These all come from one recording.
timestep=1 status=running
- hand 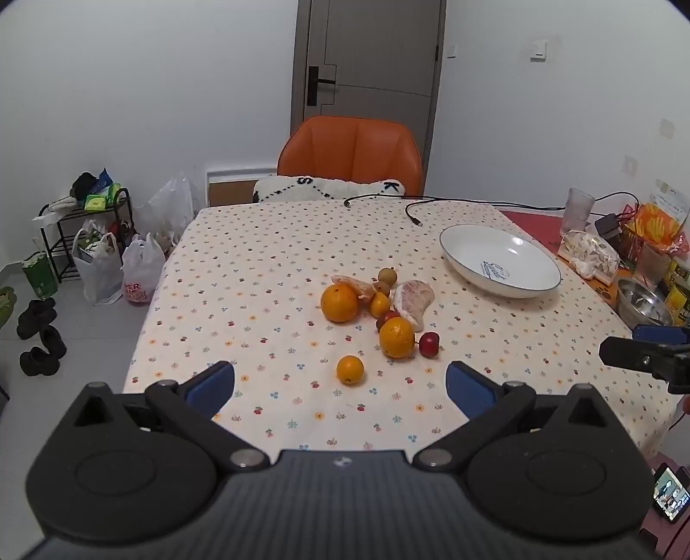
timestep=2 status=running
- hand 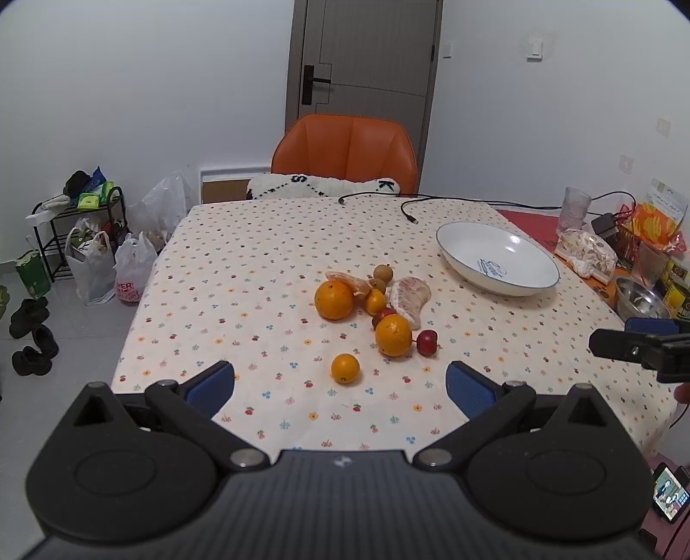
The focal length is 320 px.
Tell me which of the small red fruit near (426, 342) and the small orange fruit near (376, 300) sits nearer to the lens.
The small red fruit
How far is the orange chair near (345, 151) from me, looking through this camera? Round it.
101 cm
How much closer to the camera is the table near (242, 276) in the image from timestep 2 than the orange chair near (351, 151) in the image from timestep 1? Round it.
62 cm
